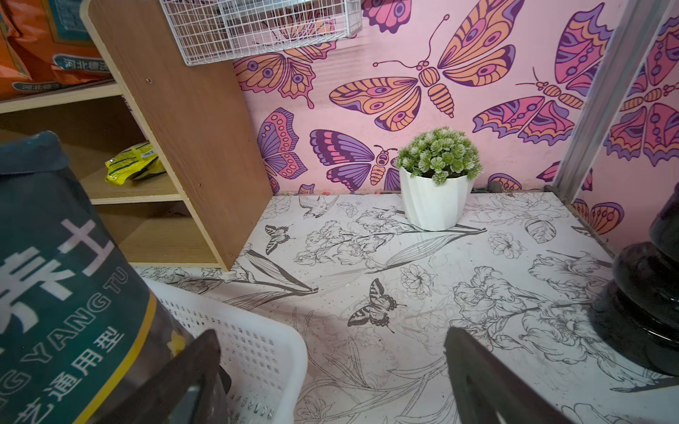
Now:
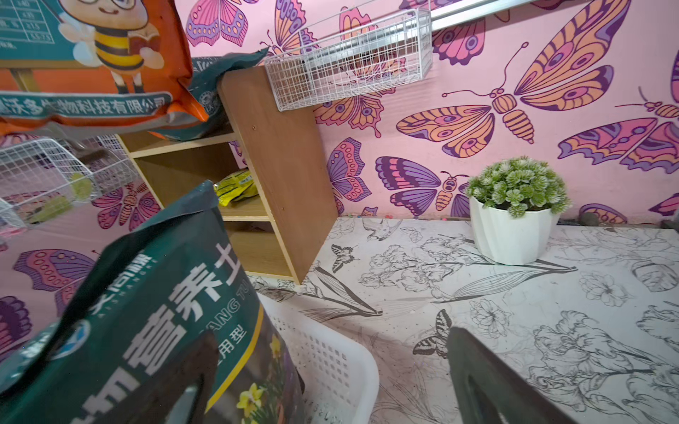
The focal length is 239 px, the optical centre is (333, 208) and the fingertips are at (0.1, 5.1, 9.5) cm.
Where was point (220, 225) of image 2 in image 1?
[75, 196]
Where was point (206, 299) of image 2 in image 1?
[45, 298]
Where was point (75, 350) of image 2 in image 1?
out of view
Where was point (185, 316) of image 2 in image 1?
[2, 327]
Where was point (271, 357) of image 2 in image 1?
[169, 359]
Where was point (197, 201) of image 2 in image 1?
[20, 157]
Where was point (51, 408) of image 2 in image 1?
out of view
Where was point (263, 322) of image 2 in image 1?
[156, 318]
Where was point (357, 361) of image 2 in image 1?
[285, 345]
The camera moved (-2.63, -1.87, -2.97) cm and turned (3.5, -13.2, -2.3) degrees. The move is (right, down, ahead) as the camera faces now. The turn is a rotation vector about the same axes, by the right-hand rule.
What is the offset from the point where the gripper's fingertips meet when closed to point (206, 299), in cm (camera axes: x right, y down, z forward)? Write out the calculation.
In image 1: (45, 298)
Lens distortion: small
Without the rotation = (45, 298) rotated by (-3.5, 13.2, 2.3) degrees = (145, 286)
Disparity in x = 145 - 206 = -61 px
Pixels from centre = 145 - 333 = -188 px
Depth = (focal length * move right - pixels from centre * move ahead) / disparity = (239 * (-2.63) - (-188) * (-2.97)) / (-61) = (-628.57 - 558.36) / (-61) = -1186.93 / (-61) = 19.5 cm
Right of the camera ≈ -10.4 cm
Down from the camera ≈ 6.9 cm
Offset = (right, down, depth) - fingertips = (-10.4, 6.9, 19.5) - (0.1, 5.1, 9.5) = (-10.5, 1.8, 10.0) cm
Would the fingertips close on that exact spot? no
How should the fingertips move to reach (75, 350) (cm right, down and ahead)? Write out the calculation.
In image 1: out of view, so can't triangulate
Estimated depth ≈ 12.6 cm
Right of the camera ≈ -13.6 cm
Down from the camera ≈ 7.0 cm
Offset = (right, down, depth) - fingertips = (-13.6, 7.0, 12.6) - (0.1, 5.1, 9.5) = (-13.7, 1.9, 3.1) cm
Would the fingertips close on that exact spot? no
